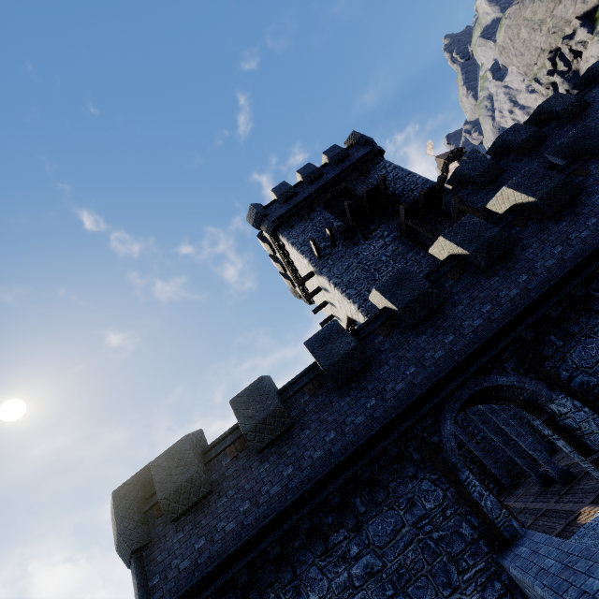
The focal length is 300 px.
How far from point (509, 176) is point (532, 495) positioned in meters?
15.4

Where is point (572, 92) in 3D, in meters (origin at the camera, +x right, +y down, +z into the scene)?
(64.62, -49.10, 70.94)

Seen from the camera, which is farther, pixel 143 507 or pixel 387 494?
pixel 143 507

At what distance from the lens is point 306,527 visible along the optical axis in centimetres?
765

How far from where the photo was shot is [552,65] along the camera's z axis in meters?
75.4

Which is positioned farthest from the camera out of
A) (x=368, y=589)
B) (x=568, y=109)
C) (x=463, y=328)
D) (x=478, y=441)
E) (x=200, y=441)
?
(x=478, y=441)

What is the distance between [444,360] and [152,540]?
9.80m

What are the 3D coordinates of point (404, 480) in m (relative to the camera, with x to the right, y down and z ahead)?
(2.75, 4.72, 7.81)

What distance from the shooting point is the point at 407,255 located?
17078 millimetres

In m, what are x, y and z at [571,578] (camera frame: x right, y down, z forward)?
(3.49, 3.59, 3.85)

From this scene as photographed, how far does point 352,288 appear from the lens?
672 inches

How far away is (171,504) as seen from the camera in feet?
27.9

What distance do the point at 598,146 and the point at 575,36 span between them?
307ft

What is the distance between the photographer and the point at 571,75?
233 ft

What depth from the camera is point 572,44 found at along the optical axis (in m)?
68.2

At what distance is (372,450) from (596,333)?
6907mm

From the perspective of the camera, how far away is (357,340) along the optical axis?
971 cm

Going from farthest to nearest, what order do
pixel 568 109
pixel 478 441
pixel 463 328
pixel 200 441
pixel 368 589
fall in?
pixel 478 441
pixel 568 109
pixel 200 441
pixel 463 328
pixel 368 589

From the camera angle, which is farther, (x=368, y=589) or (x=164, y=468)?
(x=164, y=468)

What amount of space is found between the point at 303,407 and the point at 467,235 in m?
7.77

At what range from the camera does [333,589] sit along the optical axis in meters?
7.13

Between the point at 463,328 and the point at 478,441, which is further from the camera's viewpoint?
the point at 478,441

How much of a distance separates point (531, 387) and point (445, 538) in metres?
4.37
